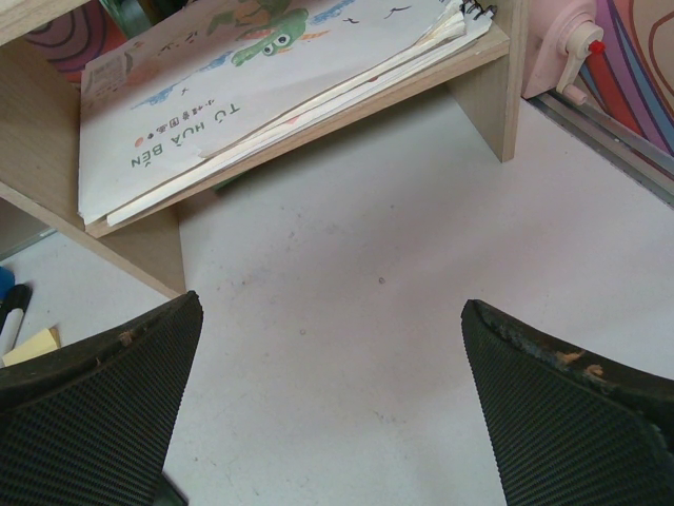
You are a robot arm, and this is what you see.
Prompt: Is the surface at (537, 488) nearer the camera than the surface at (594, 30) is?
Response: Yes.

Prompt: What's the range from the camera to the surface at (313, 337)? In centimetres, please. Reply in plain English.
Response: Approximately 33.9 cm.

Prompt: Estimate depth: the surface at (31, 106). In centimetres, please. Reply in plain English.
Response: I'd estimate 28.6 cm.

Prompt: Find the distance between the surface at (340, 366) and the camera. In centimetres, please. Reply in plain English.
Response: 32.2 cm from the camera.

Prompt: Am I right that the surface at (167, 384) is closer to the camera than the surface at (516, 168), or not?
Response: Yes.

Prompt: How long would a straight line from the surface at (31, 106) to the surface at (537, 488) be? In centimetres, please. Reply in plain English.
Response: The distance is about 35.7 cm.

